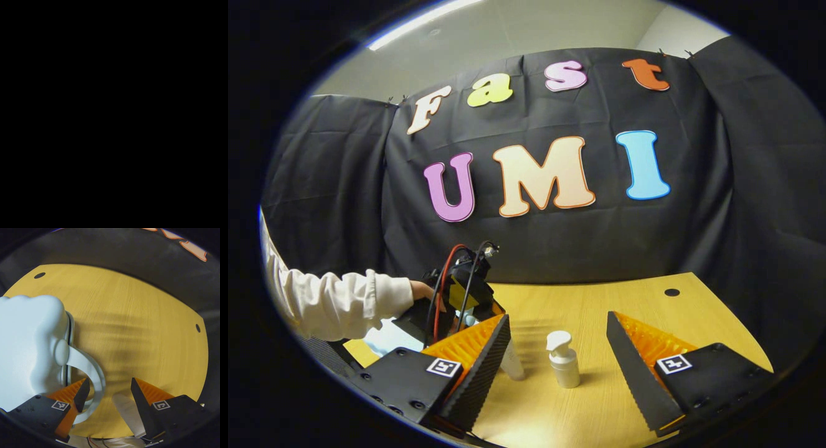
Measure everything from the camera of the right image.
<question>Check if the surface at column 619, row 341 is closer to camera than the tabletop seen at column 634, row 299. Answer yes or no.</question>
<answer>yes</answer>
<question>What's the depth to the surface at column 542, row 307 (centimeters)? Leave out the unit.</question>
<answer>61.9</answer>
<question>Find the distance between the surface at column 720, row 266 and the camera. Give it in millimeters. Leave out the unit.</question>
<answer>520</answer>
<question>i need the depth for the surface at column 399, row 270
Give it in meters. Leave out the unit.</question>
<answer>0.909</answer>
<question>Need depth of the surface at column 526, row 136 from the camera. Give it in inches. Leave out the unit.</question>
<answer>28.5</answer>
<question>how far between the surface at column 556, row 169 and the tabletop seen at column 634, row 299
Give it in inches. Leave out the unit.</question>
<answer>23.1</answer>
